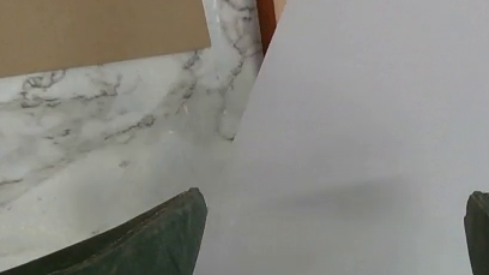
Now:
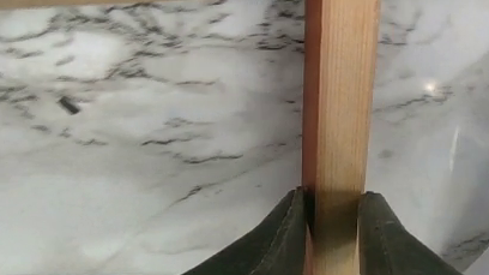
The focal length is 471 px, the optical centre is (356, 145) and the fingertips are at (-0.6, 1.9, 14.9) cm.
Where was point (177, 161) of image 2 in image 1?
out of view
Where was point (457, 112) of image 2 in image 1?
[162, 130]
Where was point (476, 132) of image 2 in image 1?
[179, 141]
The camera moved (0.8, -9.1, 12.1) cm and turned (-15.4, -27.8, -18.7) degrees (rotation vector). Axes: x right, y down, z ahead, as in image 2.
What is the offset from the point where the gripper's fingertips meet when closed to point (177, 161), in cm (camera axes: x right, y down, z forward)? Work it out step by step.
In image 1: out of view, so can't triangulate
Estimated depth ≈ 14.7 cm
Right of the camera = (x − centre x) × depth / focal length = (177 − 356) × 14.7 / 471 = -5.6 cm
Down from the camera = (y − centre y) × depth / focal length = (161 − 145) × 14.7 / 471 = 0.5 cm
Offset = (right, down, depth) − fingertips = (-5.6, 0.5, 14.7) − (-0.6, 1.9, 14.9) = (-5.0, -1.4, -0.2) cm
Between the fingers? maybe
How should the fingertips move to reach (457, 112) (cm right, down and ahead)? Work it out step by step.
In image 1: (162, 130)
Lens distortion: small
Without the rotation = (162, 130) rotated by (15.4, 27.8, 18.7) degrees = (430, -20)
Shift in y = -20 − 112 = -132 px
Pixels from centre = -20 − 145 = -165 px
Depth = (focal length × move down − pixels from centre × move ahead) / shift = (471 × (-9.1) − (-165) × 12.1) / (-132) = (-4286.1 − (-1996.5)) / (-132) = -2289.6 / (-132) = 17.3 cm
Right of the camera = (x − centre x) × depth / focal length = (457 − 356) × 17.3 / 471 = 3.7 cm
Down from the camera = (y − centre y) × depth / focal length = (112 − 145) × 17.3 / 471 = -1.2 cm
Offset = (right, down, depth) − fingertips = (3.7, -1.2, 17.3) − (-0.6, 1.9, 14.9) = (4.3, -3.1, 2.4) cm
Between the fingers? no
